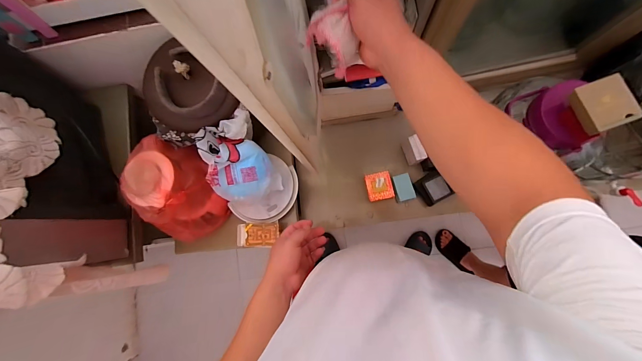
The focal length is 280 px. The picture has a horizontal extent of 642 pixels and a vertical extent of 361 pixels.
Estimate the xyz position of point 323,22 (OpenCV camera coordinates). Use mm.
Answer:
(3, -197, 349)

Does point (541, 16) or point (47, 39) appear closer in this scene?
point (47, 39)

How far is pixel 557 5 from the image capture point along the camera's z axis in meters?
0.791

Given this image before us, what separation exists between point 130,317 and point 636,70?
1988 millimetres

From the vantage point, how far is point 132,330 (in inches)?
54.81

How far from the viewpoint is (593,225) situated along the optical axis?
0.232m

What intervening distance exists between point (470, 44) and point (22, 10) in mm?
1223

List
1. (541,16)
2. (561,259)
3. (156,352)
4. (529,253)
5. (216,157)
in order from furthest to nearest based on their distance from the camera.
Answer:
(156,352) → (541,16) → (216,157) → (529,253) → (561,259)

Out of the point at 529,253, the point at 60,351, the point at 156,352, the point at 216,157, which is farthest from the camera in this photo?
the point at 156,352

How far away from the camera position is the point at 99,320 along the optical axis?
1.294m

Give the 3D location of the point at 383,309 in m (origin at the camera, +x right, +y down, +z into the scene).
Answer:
(0.063, 0.130, 0.282)

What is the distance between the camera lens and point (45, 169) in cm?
49.5

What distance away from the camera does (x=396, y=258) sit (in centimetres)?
37.8

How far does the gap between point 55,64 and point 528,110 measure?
3.404 feet

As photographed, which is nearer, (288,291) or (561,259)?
(561,259)

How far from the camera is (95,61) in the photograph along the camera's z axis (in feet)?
2.340

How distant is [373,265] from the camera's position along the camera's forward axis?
36.9cm

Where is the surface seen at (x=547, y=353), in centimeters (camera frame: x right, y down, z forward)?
(14.2, 10.8, 17.5)

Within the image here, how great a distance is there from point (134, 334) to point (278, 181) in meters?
1.362

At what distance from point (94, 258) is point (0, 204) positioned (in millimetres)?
227

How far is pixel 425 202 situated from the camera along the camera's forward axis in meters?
0.805

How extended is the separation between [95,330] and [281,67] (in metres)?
1.630

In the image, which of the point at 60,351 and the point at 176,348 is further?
the point at 176,348
